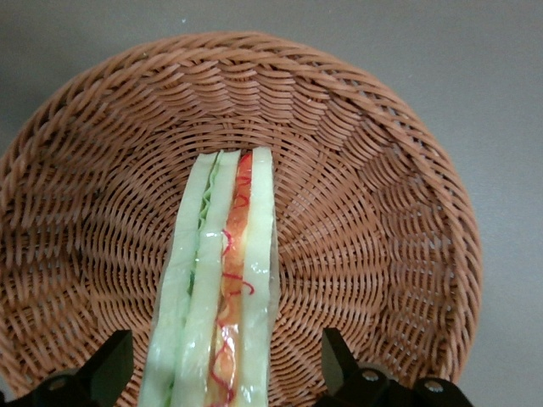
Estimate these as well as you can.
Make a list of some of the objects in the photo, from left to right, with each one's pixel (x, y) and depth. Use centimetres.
wrapped sandwich: [217, 299]; 14.2 cm
brown wicker basket: [379, 244]; 22.7 cm

